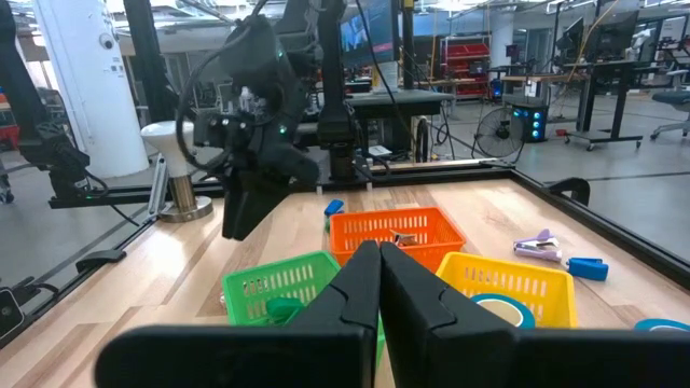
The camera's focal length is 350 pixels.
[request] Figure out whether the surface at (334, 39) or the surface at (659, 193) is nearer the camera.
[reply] the surface at (334, 39)
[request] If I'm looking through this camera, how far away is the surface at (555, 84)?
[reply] about 3.99 meters
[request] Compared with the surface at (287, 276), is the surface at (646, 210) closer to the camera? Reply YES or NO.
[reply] NO
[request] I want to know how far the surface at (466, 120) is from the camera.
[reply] about 3.95 meters
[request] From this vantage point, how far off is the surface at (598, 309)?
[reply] about 0.35 meters
